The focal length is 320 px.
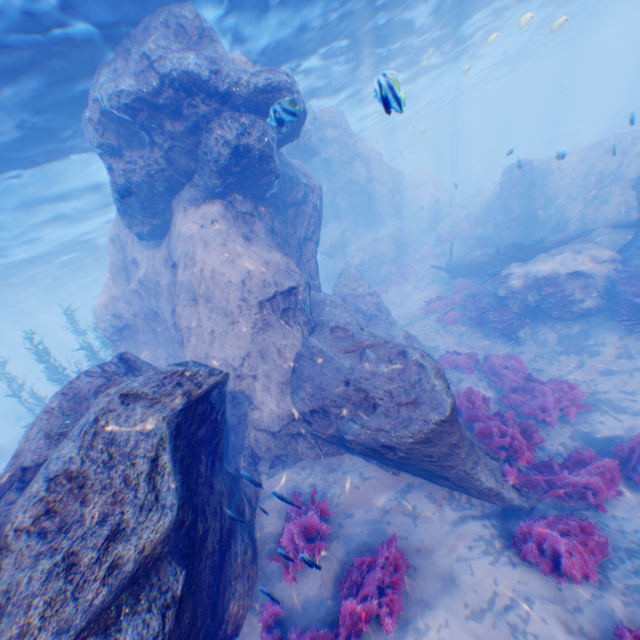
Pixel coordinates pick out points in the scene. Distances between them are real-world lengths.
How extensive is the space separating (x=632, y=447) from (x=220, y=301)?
10.1 metres

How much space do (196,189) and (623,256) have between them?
49.8 feet

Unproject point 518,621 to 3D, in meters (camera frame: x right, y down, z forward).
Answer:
(2.65, 4.03, 4.27)

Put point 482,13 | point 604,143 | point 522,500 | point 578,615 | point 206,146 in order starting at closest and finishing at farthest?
1. point 578,615
2. point 522,500
3. point 206,146
4. point 604,143
5. point 482,13

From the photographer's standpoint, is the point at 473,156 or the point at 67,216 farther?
the point at 473,156

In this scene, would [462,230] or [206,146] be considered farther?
[462,230]

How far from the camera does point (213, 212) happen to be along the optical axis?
9.69m

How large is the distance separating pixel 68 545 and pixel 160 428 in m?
1.37

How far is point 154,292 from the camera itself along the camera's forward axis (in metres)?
12.0

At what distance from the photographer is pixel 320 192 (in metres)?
13.6

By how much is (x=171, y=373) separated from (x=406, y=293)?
731 inches

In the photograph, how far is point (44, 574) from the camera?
10.3 feet

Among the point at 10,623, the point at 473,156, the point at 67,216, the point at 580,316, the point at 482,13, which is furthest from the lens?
the point at 473,156

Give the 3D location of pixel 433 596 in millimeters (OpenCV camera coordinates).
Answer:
(1650, 4020, 4652)

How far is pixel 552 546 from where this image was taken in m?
4.94

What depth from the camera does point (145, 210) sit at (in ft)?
34.8

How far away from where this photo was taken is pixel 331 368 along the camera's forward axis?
7.84 meters

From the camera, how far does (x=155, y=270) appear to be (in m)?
11.8

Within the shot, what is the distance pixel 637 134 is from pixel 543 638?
70.0ft

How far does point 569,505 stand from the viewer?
6074mm

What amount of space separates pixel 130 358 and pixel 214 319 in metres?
2.25

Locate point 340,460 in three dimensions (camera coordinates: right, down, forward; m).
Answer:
(0.52, 3.59, 8.18)

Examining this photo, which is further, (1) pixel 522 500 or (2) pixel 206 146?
(2) pixel 206 146
